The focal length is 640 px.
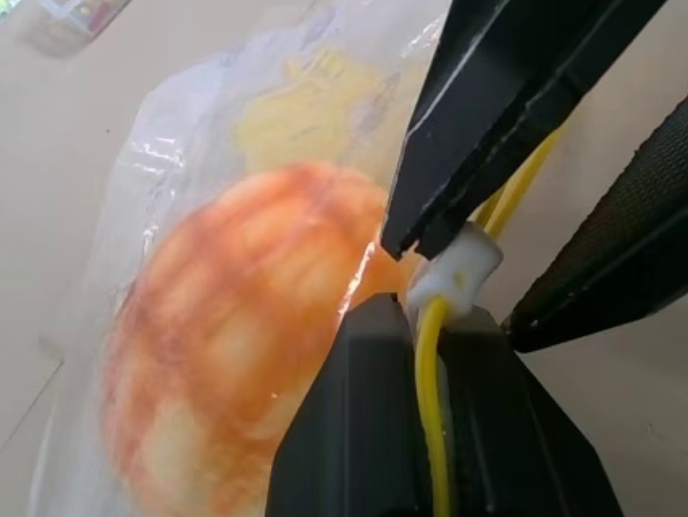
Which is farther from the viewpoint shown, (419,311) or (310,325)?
(310,325)

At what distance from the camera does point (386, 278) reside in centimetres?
11.0

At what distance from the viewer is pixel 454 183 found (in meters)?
0.071

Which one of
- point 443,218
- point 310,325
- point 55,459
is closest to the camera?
point 443,218

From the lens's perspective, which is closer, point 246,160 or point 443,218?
point 443,218

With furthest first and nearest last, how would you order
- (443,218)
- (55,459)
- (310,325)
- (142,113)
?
(142,113), (55,459), (310,325), (443,218)

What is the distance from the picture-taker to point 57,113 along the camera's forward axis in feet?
1.048

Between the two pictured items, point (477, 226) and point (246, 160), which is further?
point (246, 160)

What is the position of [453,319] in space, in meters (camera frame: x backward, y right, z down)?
(-0.081, 0.014, 0.008)

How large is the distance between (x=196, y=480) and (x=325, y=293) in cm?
4.4

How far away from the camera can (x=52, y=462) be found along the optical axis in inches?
7.03

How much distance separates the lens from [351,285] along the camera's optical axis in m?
0.112

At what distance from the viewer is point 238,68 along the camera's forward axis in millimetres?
232

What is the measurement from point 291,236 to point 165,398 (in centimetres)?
3.9

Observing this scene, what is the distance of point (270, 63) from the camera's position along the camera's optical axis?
0.220 meters

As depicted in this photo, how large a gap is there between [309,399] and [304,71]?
0.152m

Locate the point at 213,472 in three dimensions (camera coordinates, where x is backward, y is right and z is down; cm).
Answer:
(-11.7, -2.4, 4.0)

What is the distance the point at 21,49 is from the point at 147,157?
0.238 meters

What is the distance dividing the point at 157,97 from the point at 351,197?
16.3 cm

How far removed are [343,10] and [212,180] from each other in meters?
0.076

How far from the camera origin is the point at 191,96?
241 mm

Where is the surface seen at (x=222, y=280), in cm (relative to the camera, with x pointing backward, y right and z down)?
(-12.1, -2.3, 0.4)

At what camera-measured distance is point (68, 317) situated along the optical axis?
213 mm
